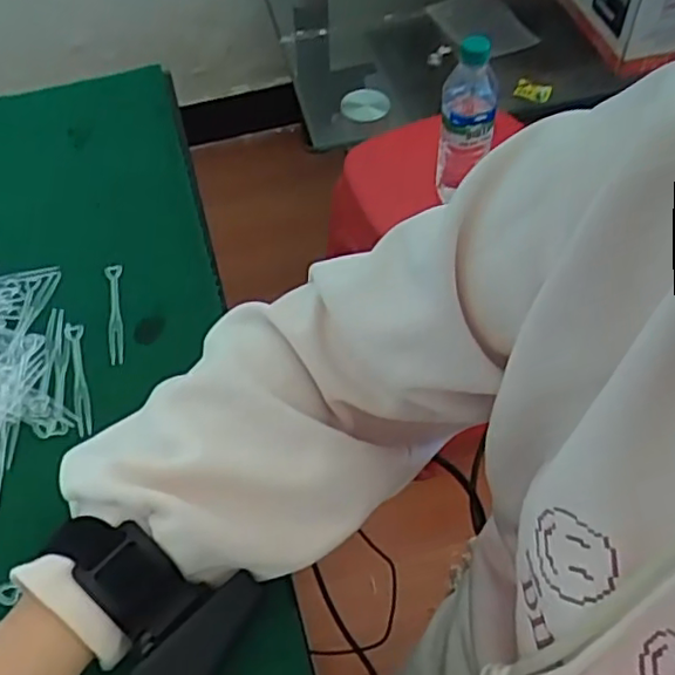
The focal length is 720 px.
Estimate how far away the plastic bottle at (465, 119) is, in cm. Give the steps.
Endpoints: (462, 40), (450, 198)
Real size ~ 19.7 cm
Apparent size = sqrt((462 - 450)**2 + (198 - 40)**2) = 158 px
Depth = focal length * real size / apparent size = 720 * 19.7 / 158 = 89.8 cm
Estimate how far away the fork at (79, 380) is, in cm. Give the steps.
Endpoints: (73, 325), (84, 436)
Real size ~ 7.3 cm
Apparent size = sqrt((84 - 73)**2 + (436 - 325)**2) = 112 px
Depth = focal length * real size / apparent size = 720 * 7.3 / 112 = 46.9 cm
